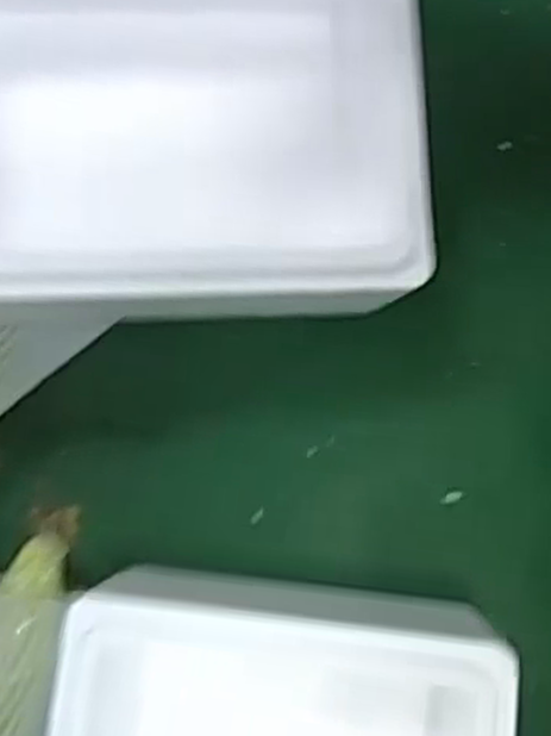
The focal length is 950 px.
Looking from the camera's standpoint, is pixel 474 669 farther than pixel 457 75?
No

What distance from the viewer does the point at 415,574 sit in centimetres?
70.5

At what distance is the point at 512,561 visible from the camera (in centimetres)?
70.8

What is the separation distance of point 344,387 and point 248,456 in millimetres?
93

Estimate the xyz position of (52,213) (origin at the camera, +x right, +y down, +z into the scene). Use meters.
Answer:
(-0.168, -0.117, 0.717)

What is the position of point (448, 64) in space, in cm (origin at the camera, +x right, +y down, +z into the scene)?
(13.7, -23.9, 72.2)

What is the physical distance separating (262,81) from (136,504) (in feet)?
1.076

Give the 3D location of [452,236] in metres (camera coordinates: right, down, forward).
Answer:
(0.141, -0.105, 0.743)

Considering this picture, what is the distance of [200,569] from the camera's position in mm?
708

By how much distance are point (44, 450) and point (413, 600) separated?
28.8 centimetres

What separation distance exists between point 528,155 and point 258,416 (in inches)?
11.60

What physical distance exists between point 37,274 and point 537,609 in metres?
0.415

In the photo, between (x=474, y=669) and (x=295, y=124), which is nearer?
(x=474, y=669)

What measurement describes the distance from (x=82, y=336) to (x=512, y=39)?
0.409m

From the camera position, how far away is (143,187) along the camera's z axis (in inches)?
28.73

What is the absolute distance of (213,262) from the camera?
0.565m

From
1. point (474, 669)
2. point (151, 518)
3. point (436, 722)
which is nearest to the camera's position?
point (474, 669)

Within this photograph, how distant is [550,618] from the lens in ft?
2.265

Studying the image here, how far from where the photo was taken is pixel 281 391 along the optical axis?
2.473 ft

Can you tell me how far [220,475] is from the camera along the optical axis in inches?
28.86

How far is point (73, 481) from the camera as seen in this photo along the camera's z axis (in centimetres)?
72.6

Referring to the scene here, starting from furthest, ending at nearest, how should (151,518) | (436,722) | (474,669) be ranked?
(151,518) → (436,722) → (474,669)

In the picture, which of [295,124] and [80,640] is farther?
[295,124]
